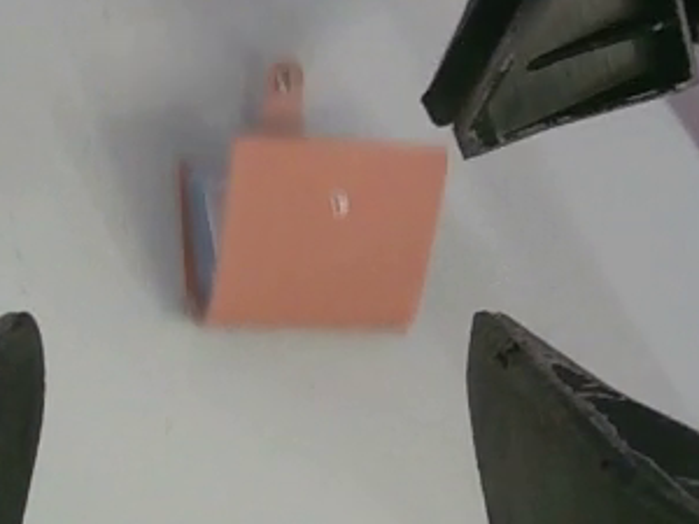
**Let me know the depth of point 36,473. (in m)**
Roughly 0.340 meters.

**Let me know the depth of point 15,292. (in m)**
Roughly 0.360 meters.

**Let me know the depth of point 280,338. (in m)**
Roughly 0.424 meters.

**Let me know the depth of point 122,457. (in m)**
Roughly 0.361 meters.

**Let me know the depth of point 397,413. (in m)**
Roughly 0.446 meters.

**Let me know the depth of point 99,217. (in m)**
Roughly 0.393 meters.

